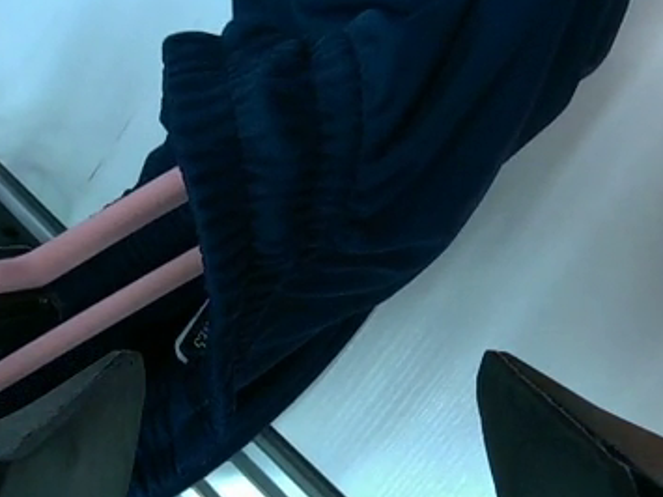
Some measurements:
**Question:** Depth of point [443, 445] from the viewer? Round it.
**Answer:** 37cm

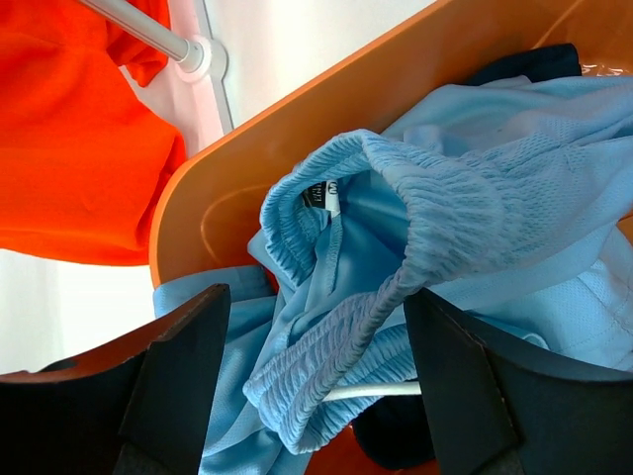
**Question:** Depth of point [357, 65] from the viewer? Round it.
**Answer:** 23cm

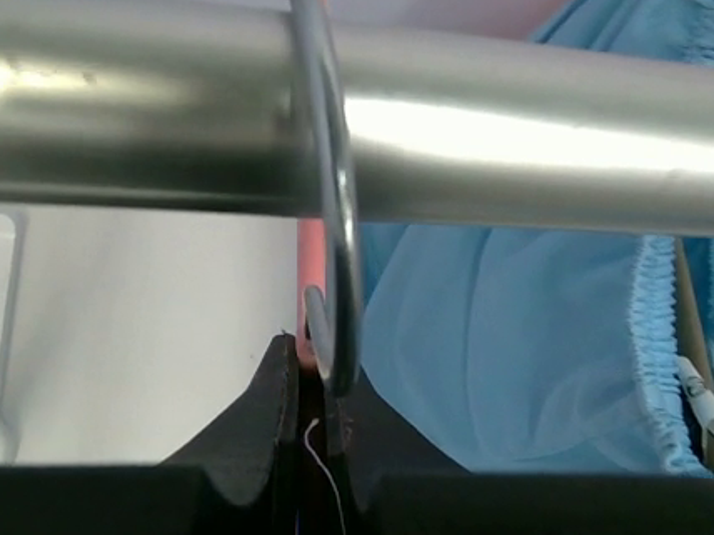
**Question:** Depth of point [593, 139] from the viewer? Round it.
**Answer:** 10cm

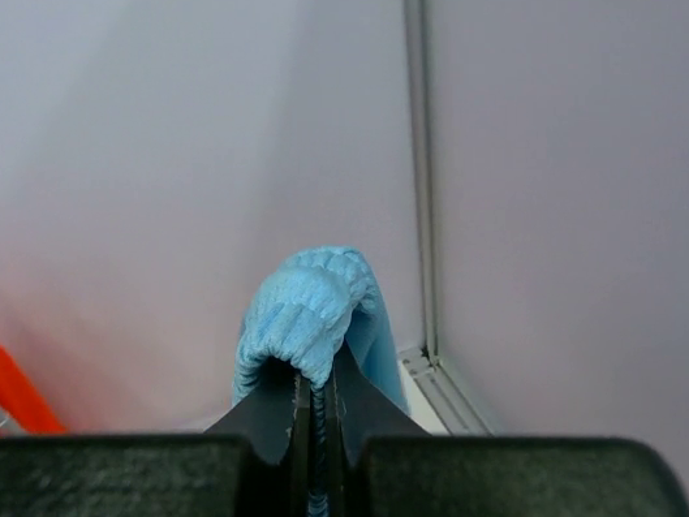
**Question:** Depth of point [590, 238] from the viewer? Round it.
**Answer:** 52cm

